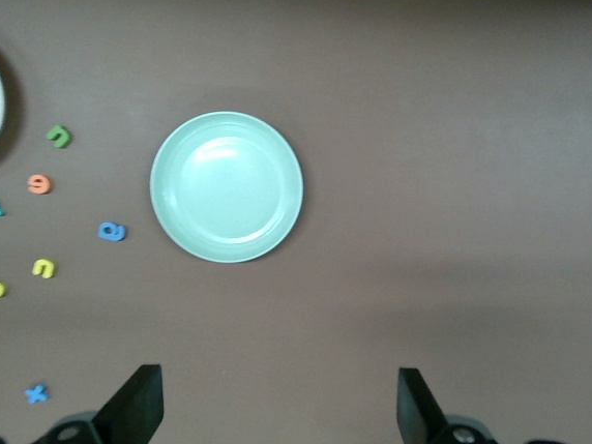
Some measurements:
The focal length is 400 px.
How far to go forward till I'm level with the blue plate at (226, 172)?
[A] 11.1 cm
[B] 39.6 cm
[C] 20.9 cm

B

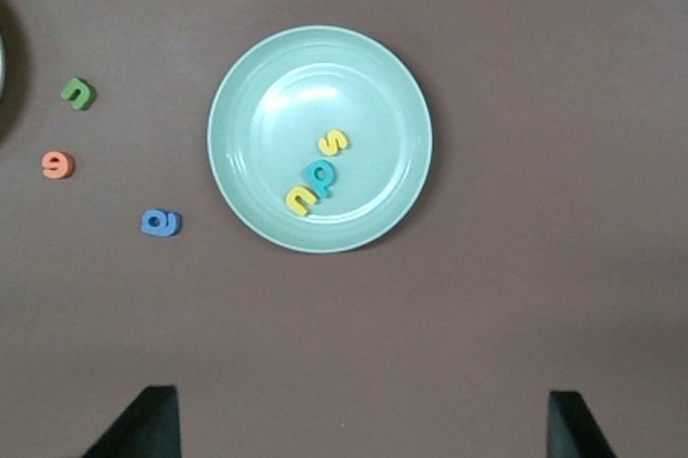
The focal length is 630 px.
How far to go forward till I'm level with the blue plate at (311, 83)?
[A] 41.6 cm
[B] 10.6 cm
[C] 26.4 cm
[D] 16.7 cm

A

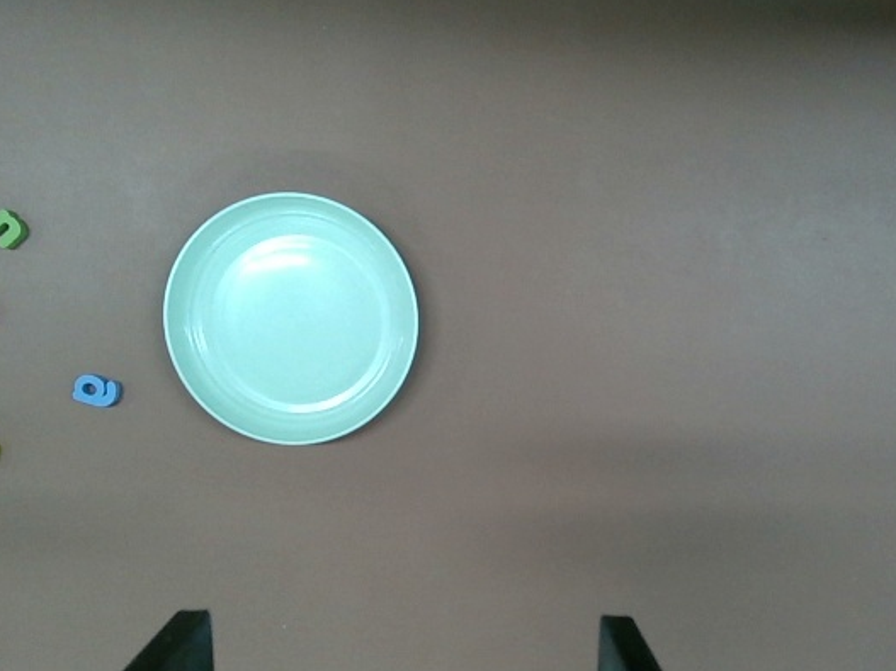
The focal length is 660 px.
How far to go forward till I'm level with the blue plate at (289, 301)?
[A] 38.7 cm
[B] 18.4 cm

A

